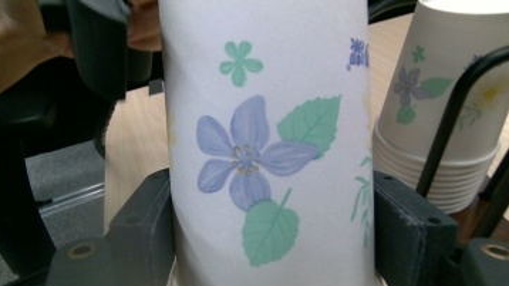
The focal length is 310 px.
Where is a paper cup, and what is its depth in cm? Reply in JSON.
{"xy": [276, 281], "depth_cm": 6.0}
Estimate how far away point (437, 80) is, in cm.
15.6
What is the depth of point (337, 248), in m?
0.061
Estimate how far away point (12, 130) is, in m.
0.299
